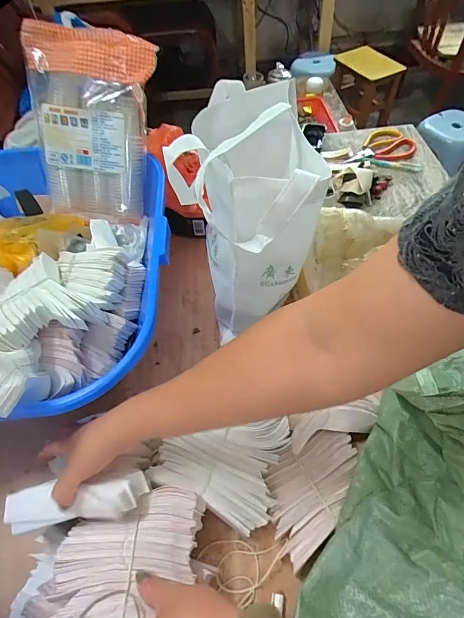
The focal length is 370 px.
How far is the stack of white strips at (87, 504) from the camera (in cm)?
41.3
